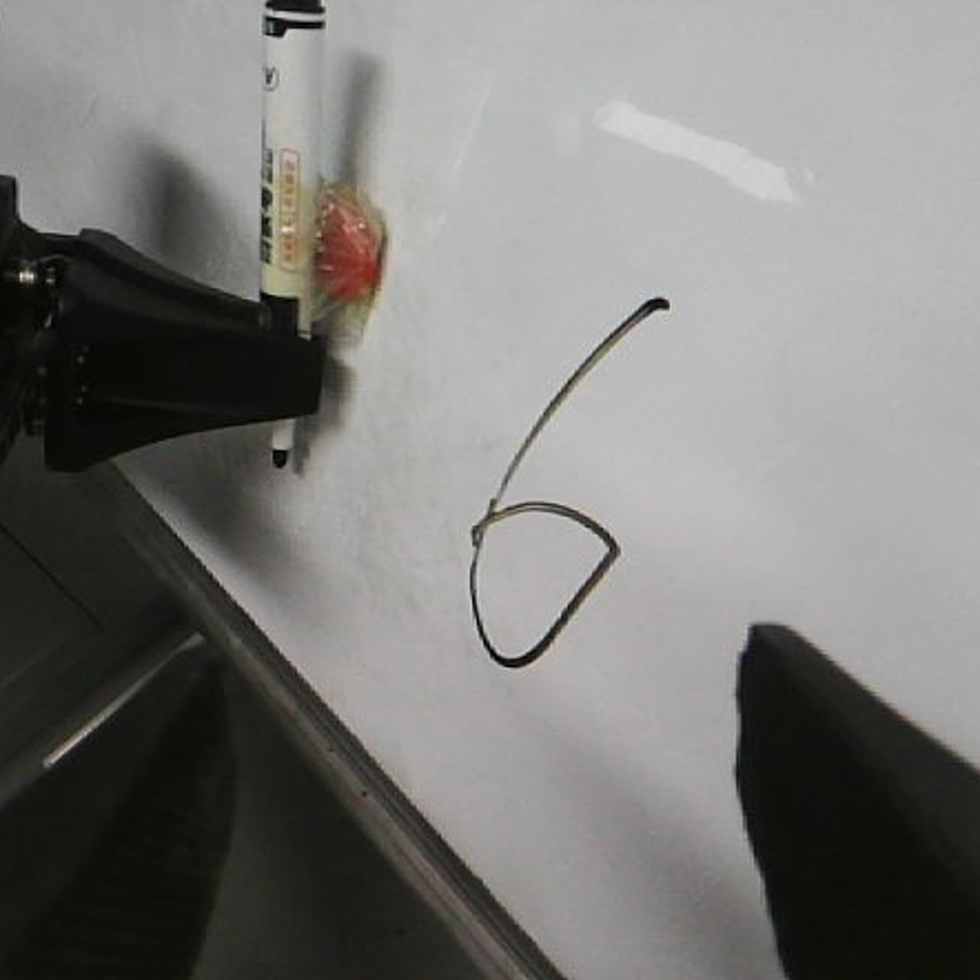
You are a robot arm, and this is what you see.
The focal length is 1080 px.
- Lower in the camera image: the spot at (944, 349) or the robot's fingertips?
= the robot's fingertips
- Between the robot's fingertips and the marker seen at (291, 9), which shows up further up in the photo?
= the marker seen at (291, 9)
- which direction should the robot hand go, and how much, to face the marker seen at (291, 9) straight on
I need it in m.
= 0.045 to the left; 0.072 up
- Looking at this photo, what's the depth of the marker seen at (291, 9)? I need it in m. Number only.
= 0.274
